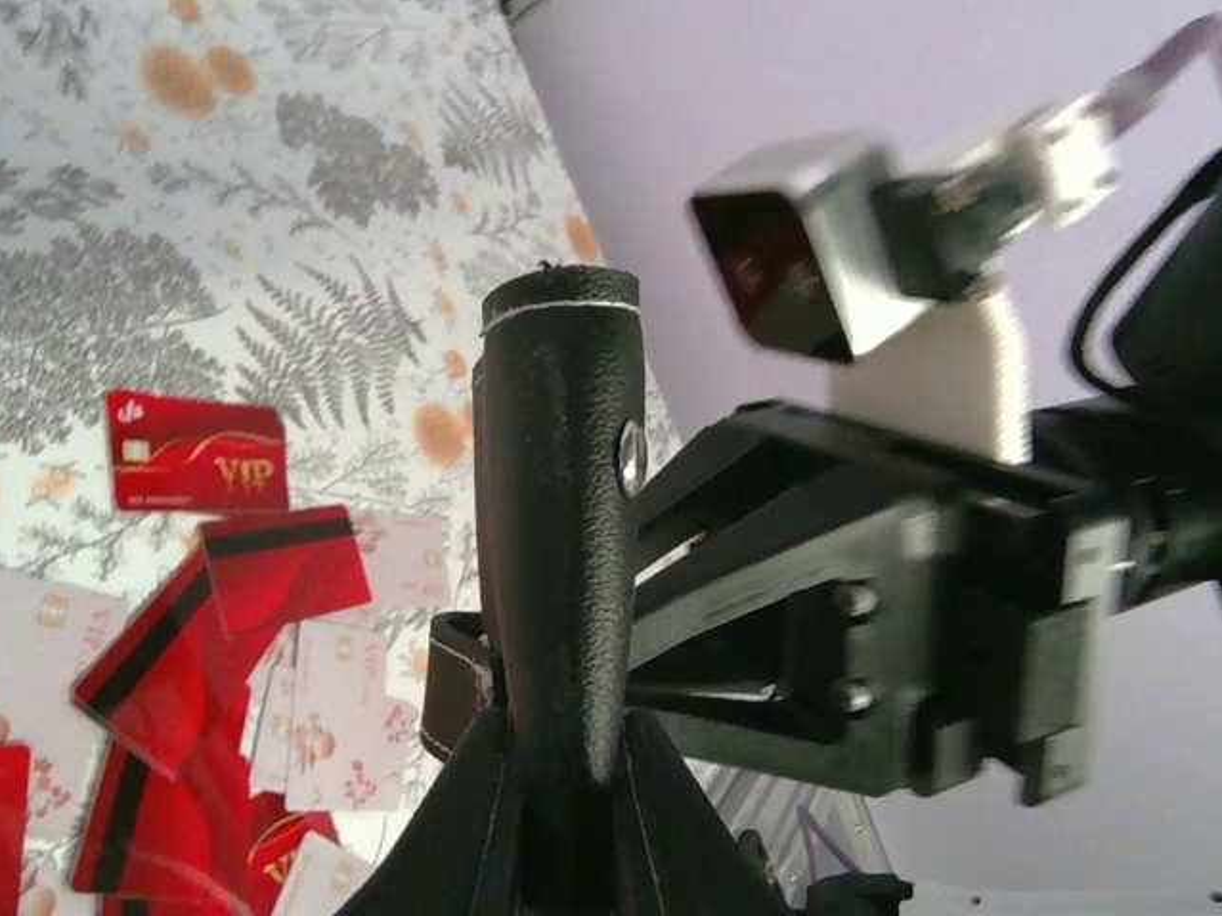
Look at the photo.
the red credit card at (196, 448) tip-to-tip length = 8.1 cm
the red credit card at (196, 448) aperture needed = 5.3 cm
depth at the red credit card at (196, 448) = 38.1 cm
